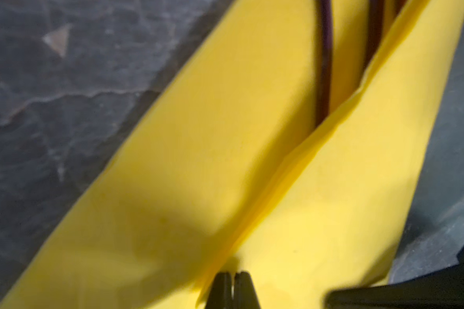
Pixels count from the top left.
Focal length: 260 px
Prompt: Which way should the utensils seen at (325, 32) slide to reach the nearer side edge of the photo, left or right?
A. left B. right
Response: B

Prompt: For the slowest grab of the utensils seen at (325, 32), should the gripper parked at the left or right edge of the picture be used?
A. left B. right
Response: A

